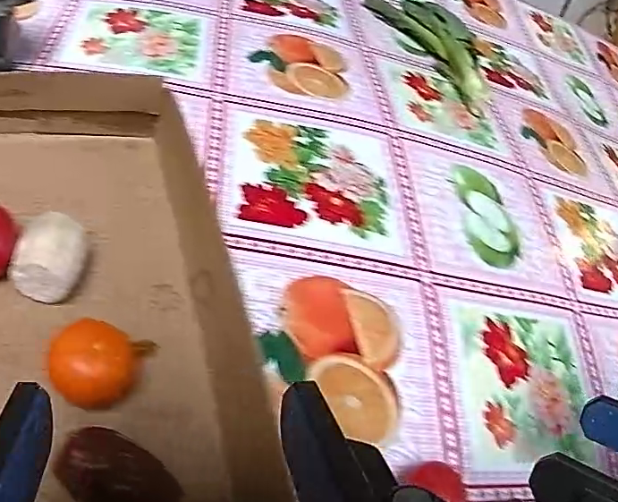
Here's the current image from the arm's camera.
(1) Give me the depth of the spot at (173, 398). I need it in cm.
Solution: 21.0 cm
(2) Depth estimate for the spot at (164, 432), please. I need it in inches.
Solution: 7.8 in
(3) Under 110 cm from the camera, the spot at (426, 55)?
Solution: yes
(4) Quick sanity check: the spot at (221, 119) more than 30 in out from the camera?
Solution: no
